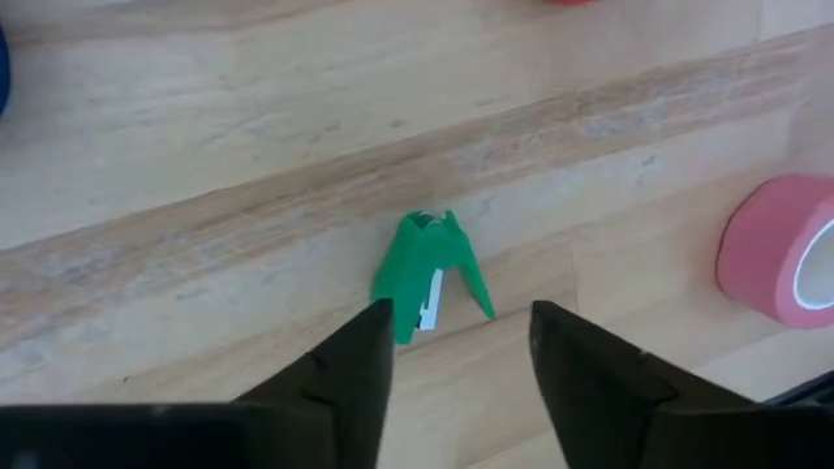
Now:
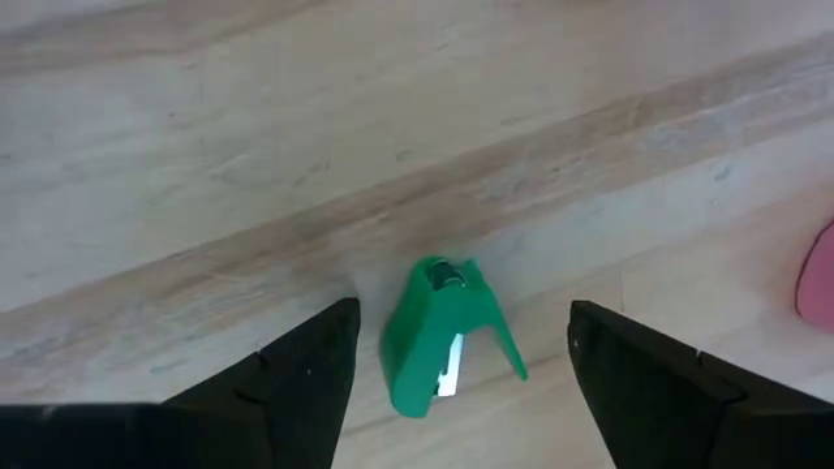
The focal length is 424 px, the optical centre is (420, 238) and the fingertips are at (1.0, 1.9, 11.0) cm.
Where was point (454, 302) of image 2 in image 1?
[435, 240]
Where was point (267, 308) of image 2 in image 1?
[281, 246]
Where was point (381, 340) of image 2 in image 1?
[373, 281]
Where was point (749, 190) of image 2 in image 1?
[670, 175]
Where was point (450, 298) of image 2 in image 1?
[432, 236]
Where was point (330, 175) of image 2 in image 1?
[339, 136]
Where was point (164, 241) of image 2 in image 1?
[203, 180]
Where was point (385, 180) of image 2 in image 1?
[382, 144]
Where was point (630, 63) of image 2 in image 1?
[572, 65]
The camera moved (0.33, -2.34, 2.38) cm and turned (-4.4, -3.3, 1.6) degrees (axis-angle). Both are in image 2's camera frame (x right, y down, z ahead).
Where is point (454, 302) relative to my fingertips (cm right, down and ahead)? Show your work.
Same point in image 1: (435, 240)
Lens distortion: small
Corrected for the turn = (435, 240) rotated by (4.4, 3.3, -1.6) degrees = (459, 207)
Shift in y = 207 - 302 = -95 px
Pixels from centre = 207 - 238 = -31 px
Depth = (focal length * move down - pixels from centre * move ahead) / shift = (424 * (-2.34) - (-31) * 2.38) / (-95) = (-992.16 - (-73.78)) / (-95) = -918.38 / (-95) = 9.7 cm
Right of the camera = (x - centre x) * depth / focal length = (454 - 420) * 9.7 / 424 = 0.8 cm
Down from the camera = (y - centre y) * depth / focal length = (302 - 238) * 9.7 / 424 = 1.5 cm
Offset = (right, down, depth) - fingertips = (0.8, 1.5, 9.7) - (1.0, 1.9, 11.0) = (-0.2, -0.4, -1.3) cm
Between the fingers? yes
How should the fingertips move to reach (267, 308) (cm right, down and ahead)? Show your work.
Same point in image 1: (281, 246)
Lens distortion: small
Corrected for the turn = (281, 246) rotated by (4.4, 3.3, -1.6) degrees = (307, 217)
Shift in y = 217 - 308 = -91 px
Pixels from centre = 217 - 238 = -21 px
Depth = (focal length * move down - pixels from centre * move ahead) / shift = (424 * (-2.34) - (-21) * 2.38) / (-91) = (-992.16 - (-49.98)) / (-91) = -942.18 / (-91) = 10.4 cm
Right of the camera = (x - centre x) * depth / focal length = (267 - 420) * 10.4 / 424 = -3.8 cm
Down from the camera = (y - centre y) * depth / focal length = (308 - 238) * 10.4 / 424 = 1.7 cm
Offset = (right, down, depth) - fingertips = (-3.8, 1.7, 10.4) - (1.0, 1.9, 11.0) = (-4.8, -0.2, -0.6) cm
Between the fingers? maybe
